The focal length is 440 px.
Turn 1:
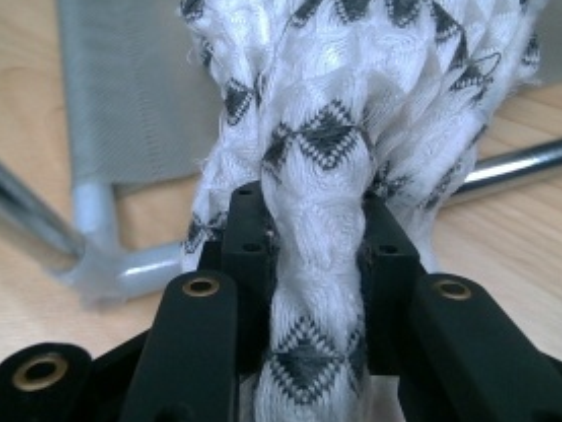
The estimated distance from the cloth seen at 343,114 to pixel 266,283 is 32 millimetres.
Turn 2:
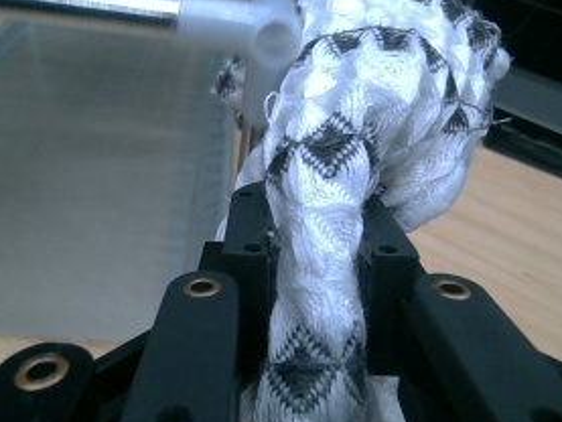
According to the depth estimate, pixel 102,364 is 67 millimetres from the camera.
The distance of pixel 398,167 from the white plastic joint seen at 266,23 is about 45 millimetres.
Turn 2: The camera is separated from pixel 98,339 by 239 millimetres.
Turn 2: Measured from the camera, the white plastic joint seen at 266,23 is 95 millimetres away.
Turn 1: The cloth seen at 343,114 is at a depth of 77 millimetres.
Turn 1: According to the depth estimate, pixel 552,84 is 145 millimetres from the camera.
